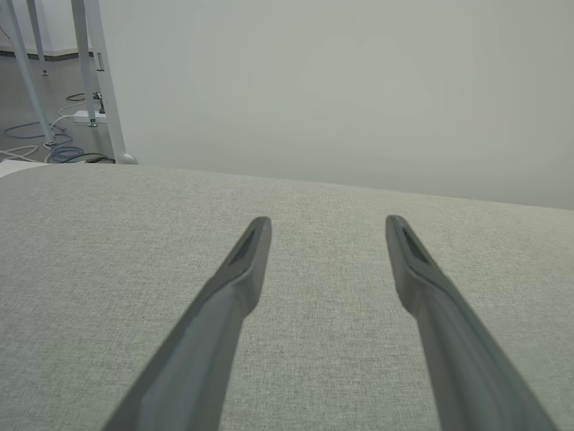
Which is closer to where the photo was taken from, point column 85, row 219 or point column 381, row 287? Point column 381, row 287.
Point column 86, row 82: less than 100 cm from camera? Return a boolean. False
Check if point column 546, row 129 is closer to camera than point column 139, row 251. Return a boolean. False
